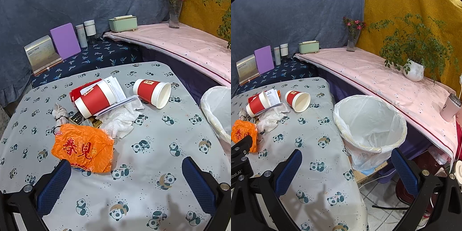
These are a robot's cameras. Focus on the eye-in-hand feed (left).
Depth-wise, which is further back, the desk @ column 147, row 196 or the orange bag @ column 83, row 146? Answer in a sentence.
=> Of the desk @ column 147, row 196 and the orange bag @ column 83, row 146, the one farther from the camera is the orange bag.
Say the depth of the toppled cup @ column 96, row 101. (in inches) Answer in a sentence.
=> Looking through the camera, the toppled cup @ column 96, row 101 is about 11.9 inches away.
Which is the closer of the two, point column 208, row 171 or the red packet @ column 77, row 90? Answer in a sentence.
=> In this photo, of point column 208, row 171 and the red packet @ column 77, row 90, the one closer to the camera is point column 208, row 171.
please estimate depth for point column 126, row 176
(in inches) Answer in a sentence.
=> The estimated depth of point column 126, row 176 from the camera is 9.5 inches.
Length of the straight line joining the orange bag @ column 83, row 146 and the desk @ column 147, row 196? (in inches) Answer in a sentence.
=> A straight line from the orange bag @ column 83, row 146 to the desk @ column 147, row 196 would be 6.0 inches long.
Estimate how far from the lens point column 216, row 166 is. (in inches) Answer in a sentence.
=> The estimated depth of point column 216, row 166 from the camera is 8.2 inches.
